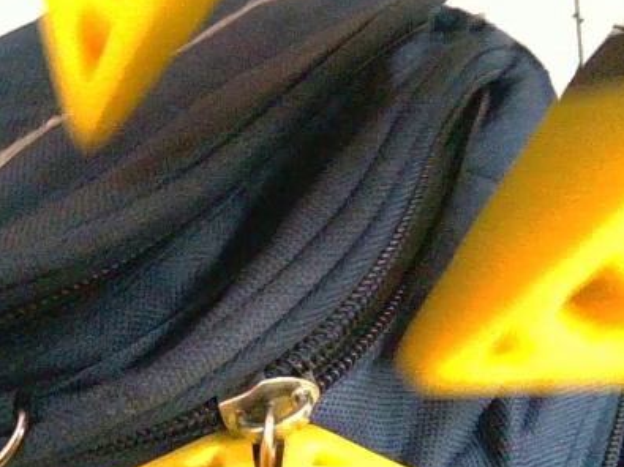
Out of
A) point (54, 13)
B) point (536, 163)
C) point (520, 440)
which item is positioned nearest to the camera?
point (54, 13)

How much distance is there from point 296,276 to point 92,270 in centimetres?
3.8

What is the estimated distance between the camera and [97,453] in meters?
0.10

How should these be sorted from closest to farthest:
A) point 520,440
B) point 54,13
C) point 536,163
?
point 54,13 < point 536,163 < point 520,440

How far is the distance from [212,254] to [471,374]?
0.182 ft

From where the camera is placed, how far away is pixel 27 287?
0.11 m

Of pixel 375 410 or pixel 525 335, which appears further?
pixel 375 410

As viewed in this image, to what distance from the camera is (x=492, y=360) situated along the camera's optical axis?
90 millimetres

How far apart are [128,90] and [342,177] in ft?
0.19

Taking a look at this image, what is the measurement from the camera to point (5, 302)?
0.351 ft

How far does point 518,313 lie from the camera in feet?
0.28

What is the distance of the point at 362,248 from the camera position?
0.12 metres

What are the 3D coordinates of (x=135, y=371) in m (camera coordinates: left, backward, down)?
(0.031, -0.106, 0.024)

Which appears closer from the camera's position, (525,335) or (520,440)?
(525,335)

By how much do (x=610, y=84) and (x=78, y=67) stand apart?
0.250 ft

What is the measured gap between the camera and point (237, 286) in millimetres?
113

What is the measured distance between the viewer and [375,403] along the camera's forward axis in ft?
0.39

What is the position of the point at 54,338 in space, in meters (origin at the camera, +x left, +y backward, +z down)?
(0.047, -0.110, 0.019)

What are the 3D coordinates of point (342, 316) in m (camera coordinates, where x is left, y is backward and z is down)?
(-0.005, -0.115, 0.015)

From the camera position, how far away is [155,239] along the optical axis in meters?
0.12

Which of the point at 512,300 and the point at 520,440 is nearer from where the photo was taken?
the point at 512,300

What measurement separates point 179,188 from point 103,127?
39mm
